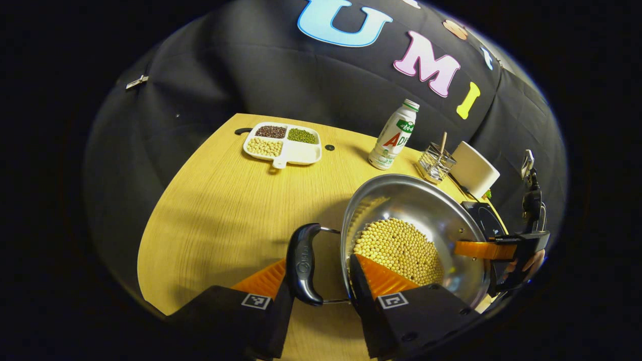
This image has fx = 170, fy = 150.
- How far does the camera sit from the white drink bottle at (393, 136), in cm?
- It's about 32.1 cm away.
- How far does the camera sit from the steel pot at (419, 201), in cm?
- It's about 23.5 cm away.
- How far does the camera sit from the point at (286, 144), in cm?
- It's about 31.5 cm away.
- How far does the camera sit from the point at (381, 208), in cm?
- It's about 23.0 cm away.
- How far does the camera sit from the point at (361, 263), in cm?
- It's about 11.6 cm away.
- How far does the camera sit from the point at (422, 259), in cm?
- It's about 18.6 cm away.
